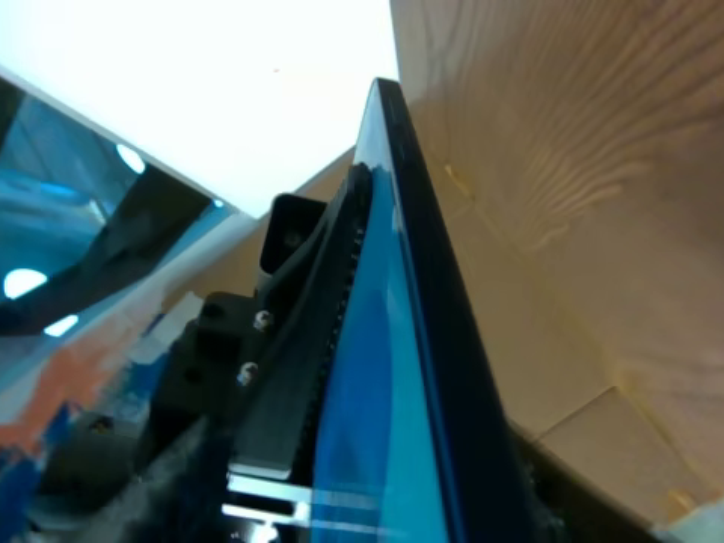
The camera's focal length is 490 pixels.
Are the camera and the surface at (195, 506) separated by more than 6 inches? no
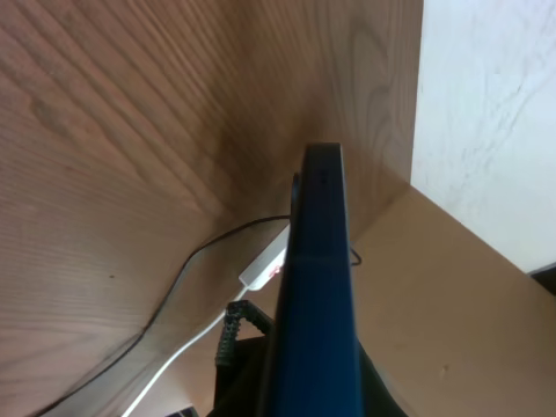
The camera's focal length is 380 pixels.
Are the camera and the surface at (156, 300) separated by more than 8 inches? yes
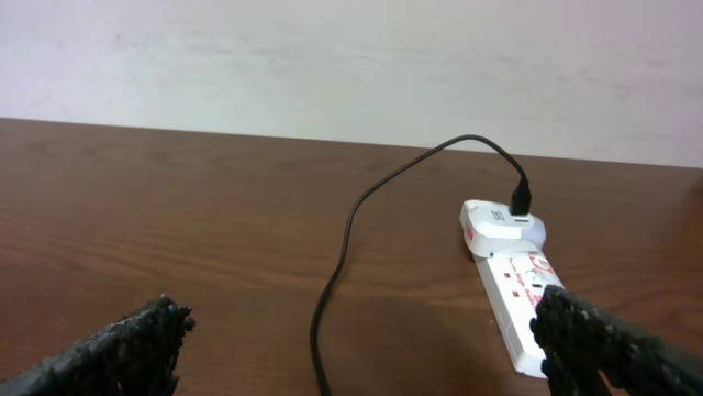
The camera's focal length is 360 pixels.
Are the camera and the surface at (439, 218) separated by more than 7 inches? yes
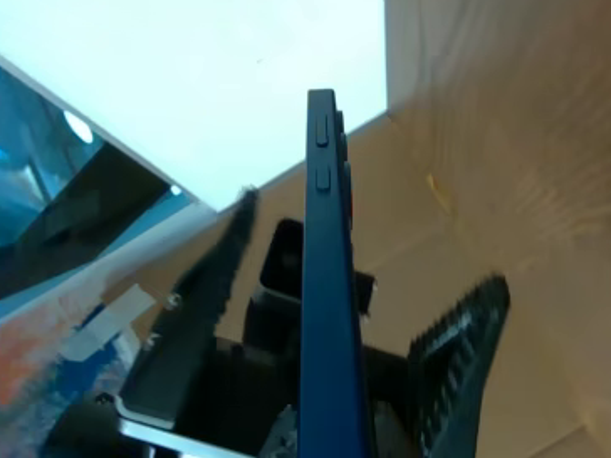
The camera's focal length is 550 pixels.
Are the camera and the surface at (146, 64) separated by more than 10 inches? yes
